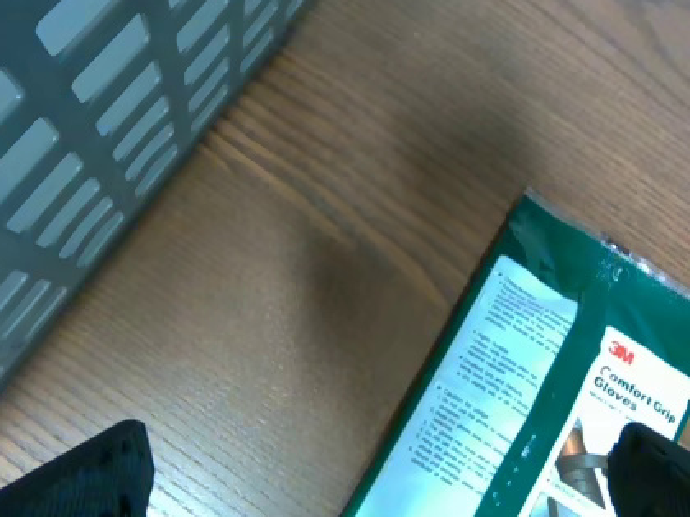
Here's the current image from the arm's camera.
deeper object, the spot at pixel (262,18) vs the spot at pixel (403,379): the spot at pixel (403,379)
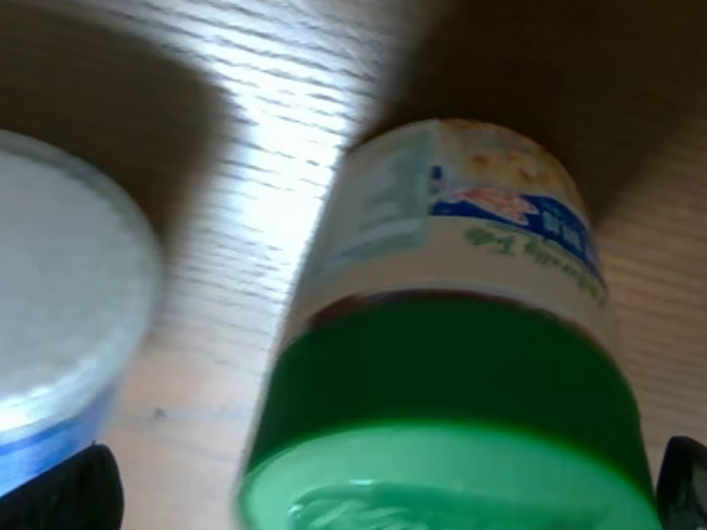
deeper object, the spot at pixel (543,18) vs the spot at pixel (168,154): the spot at pixel (168,154)
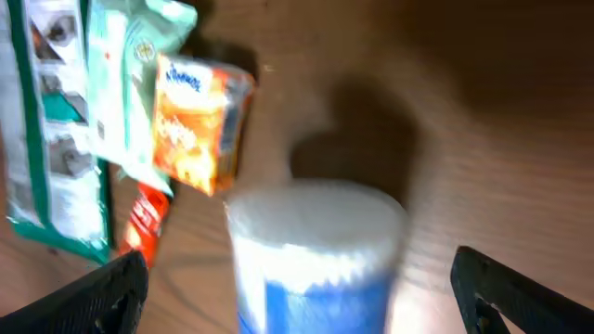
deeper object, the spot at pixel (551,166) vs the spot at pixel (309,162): the spot at pixel (309,162)
